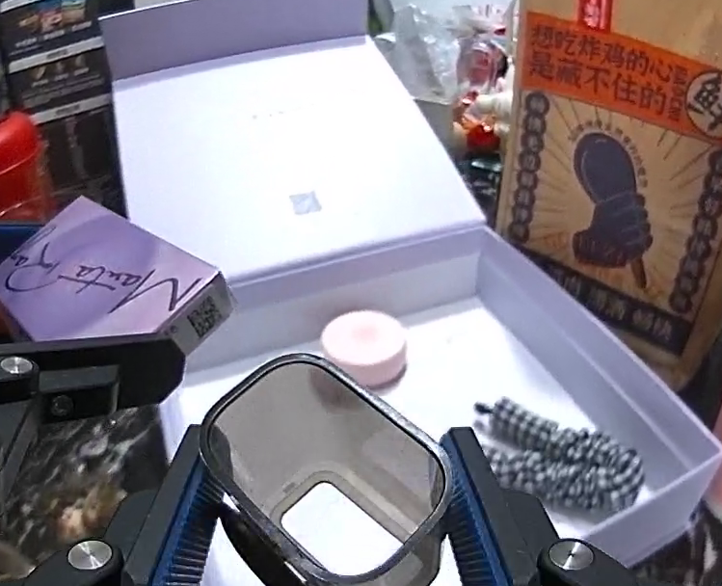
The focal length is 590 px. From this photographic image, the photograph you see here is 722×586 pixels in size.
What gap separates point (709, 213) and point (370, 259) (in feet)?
0.664

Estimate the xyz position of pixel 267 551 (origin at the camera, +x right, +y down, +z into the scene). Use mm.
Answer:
(-17, 47, 100)

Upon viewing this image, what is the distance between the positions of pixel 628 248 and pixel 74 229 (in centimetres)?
28.2

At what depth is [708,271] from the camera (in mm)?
282

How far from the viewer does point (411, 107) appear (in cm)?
43.7

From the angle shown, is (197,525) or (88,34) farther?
(88,34)

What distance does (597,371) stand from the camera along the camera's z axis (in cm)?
30.1

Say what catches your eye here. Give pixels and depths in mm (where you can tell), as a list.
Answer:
- pink round tin (365, 344): 345 mm
- brown paper bag (633, 166): 297 mm
- lilac box (595, 339): 300 mm
- clear smoky square container (334, 484)
- black-and-white checked scrunchie (566, 457): 274 mm

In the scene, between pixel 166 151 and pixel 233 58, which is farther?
pixel 233 58

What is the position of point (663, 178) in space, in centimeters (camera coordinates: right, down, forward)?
(16.3, -6.0, 28.5)

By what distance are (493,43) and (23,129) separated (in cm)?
60.9

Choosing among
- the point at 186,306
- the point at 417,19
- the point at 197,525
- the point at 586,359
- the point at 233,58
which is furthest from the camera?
the point at 417,19

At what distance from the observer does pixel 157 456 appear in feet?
1.016

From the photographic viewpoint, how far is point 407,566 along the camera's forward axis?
9.2cm

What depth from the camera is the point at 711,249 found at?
276mm

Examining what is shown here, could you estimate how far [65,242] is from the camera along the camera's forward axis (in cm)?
18.3

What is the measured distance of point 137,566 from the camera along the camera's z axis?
2.82 inches

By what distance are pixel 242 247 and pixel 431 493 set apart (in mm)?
270
